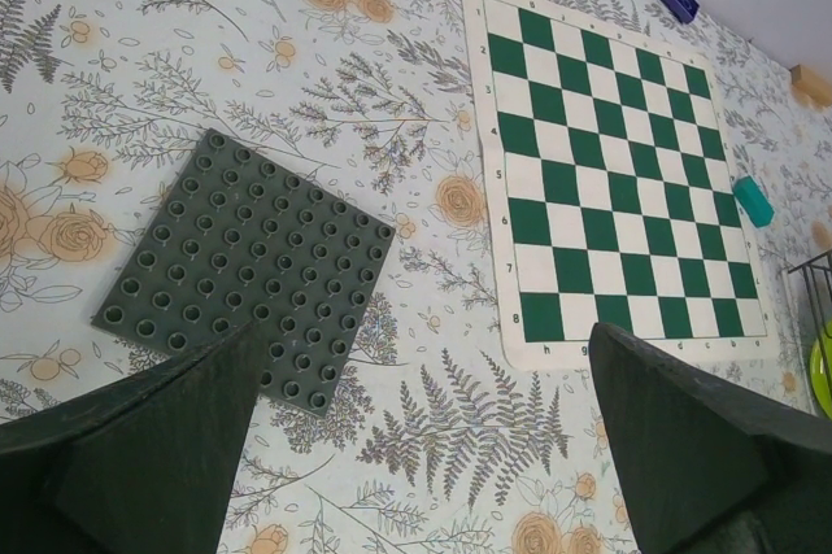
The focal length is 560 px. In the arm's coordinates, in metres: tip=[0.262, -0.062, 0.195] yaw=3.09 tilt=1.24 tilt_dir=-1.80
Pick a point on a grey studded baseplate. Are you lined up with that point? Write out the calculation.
Grey studded baseplate: at (261, 252)
Going straight down, the gripper lands at: (265, 395)
Error right in the image: about -0.012 m
Error up in the image: about 0.077 m
Image right, in the arm's axes = (cos(yaw), sin(yaw)) = (cos(3.09), sin(3.09)) = (-0.999, 0.052)
Image up, in the arm's axes = (-sin(yaw), cos(yaw)) = (-0.052, -0.999)
Move = error right * image right + error up * image up = -0.012 * (-0.999, 0.052) + 0.077 * (-0.052, -0.999) = (0.008, -0.078) m
Goal = tip + move = (0.262, -0.062) + (0.008, -0.078) = (0.270, -0.140) m
Length of the move = sqrt(0.008^2 + (-0.078)^2) = 0.078 m
Lined up (within 0.02 m)? 0.078 >= 0.02, so no
